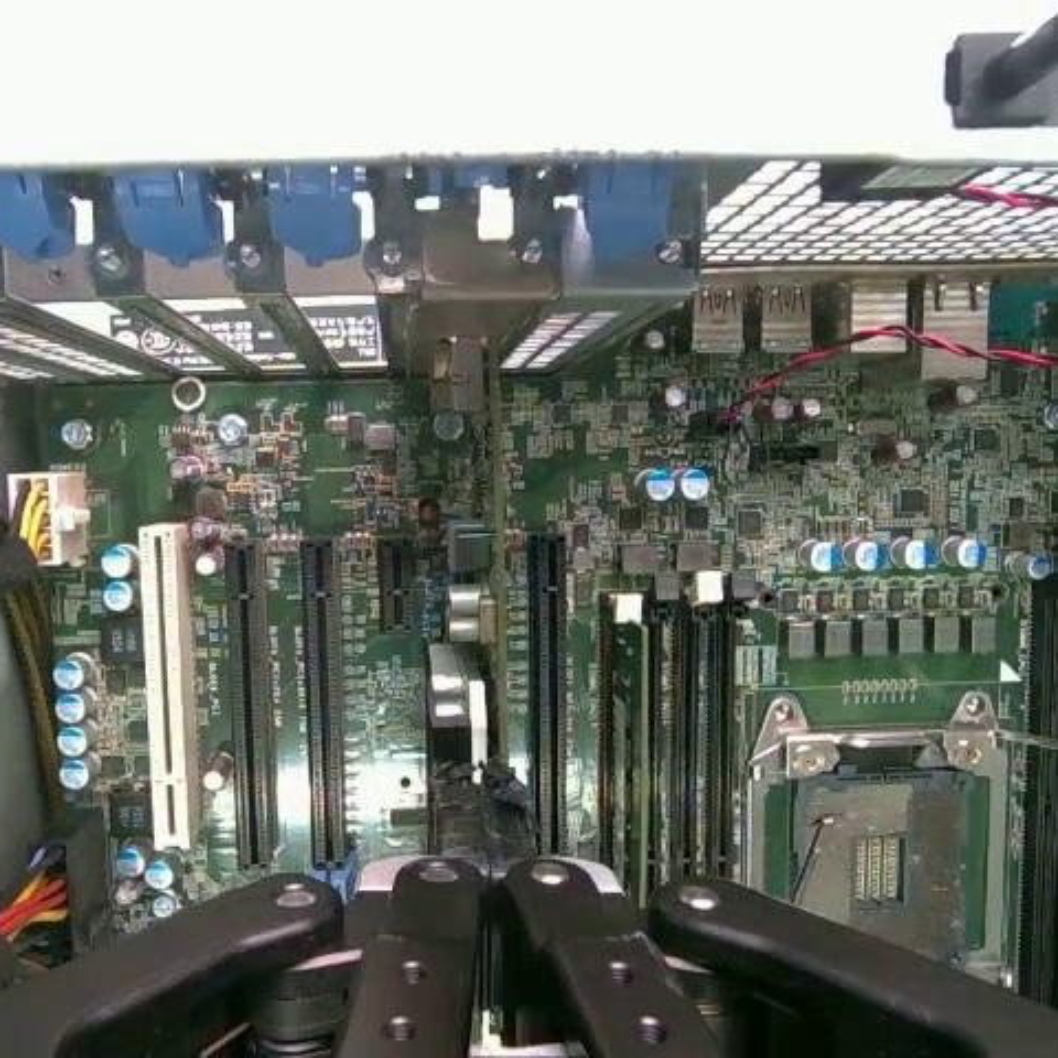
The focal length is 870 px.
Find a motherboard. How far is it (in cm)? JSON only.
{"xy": [724, 611], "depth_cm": 23.5}
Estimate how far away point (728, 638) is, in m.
0.236
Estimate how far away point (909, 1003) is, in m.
0.082
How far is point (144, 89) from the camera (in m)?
0.082
